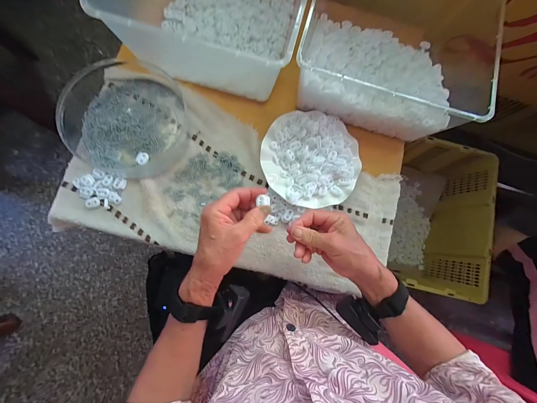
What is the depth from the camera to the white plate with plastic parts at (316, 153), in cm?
44.3
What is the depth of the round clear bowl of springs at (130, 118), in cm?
42.5
